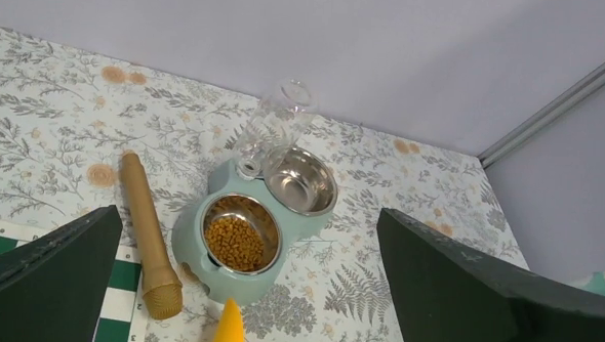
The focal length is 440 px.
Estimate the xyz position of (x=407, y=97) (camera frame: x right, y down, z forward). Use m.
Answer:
(0.209, -0.150, 0.920)

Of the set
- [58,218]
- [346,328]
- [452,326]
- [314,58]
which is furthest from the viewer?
[314,58]

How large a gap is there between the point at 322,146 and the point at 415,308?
29.32 inches

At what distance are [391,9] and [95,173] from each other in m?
0.53

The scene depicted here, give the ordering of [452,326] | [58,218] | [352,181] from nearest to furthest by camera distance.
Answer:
[452,326]
[58,218]
[352,181]

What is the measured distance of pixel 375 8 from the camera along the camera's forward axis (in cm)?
72.9

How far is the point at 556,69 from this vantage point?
91.5cm

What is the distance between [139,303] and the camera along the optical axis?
1.696 feet

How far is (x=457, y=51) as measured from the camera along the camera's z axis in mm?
835

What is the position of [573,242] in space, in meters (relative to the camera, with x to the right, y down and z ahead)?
(0.534, 0.141, 0.938)

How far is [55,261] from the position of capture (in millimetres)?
95

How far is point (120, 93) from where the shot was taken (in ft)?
2.25

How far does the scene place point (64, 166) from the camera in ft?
1.85

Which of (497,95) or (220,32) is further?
(497,95)

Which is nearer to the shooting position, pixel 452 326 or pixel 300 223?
pixel 452 326

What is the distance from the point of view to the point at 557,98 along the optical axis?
0.99 m

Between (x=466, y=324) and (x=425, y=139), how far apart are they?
0.99 metres

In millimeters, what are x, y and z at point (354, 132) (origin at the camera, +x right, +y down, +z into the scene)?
(104, -81, 938)

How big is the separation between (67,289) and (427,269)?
8.9 centimetres

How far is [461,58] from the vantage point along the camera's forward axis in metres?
0.85

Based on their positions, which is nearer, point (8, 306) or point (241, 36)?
point (8, 306)

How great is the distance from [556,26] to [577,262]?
457 millimetres

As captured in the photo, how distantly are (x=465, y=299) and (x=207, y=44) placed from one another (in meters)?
0.71
